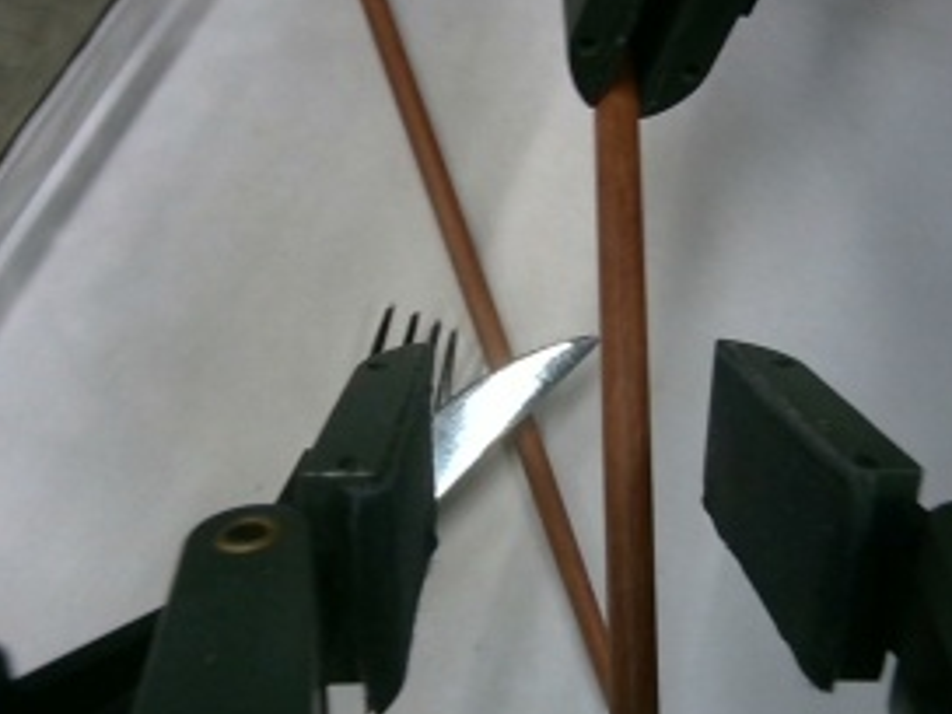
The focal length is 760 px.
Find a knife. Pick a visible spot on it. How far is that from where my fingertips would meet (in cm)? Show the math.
Where the fingertips would meet: pixel (574, 400), depth ≈ 11.4 cm
Knife: pixel (516, 397), depth ≈ 16.2 cm
Forward = object depth − fingertip depth = 16.2 − 11.4 = 4.8 cm
Right of the fingertips ≈ -0.8 cm
Down from the fingertips ≈ 0.2 cm
Total distance = √(forward² + right² + down²) = √(4.8² + (-0.8)² + 0.2²) = 4.9 cm
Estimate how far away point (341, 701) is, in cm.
14.6
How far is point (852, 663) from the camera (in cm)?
7.3
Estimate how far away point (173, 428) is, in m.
0.17
